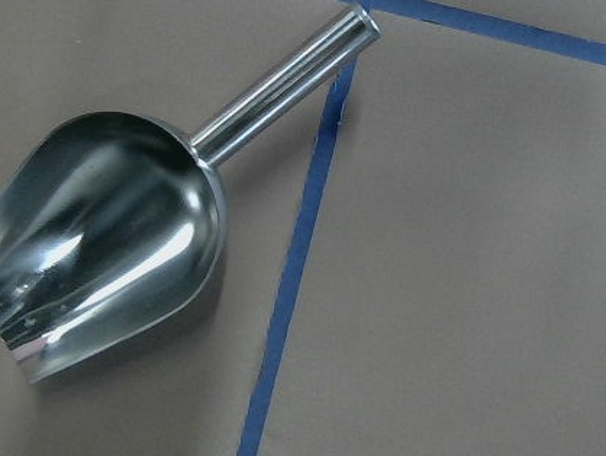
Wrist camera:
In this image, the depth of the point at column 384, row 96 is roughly 32.8 centimeters.
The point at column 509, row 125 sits 32.7 centimeters from the camera.
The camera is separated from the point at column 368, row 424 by 34.1 centimeters.
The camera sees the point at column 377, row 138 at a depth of 33.0 centimeters.
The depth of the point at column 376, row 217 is 33.3 centimeters.
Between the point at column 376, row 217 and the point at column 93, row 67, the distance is 16.0 centimeters.
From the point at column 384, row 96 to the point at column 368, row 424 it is 16.3 centimeters.
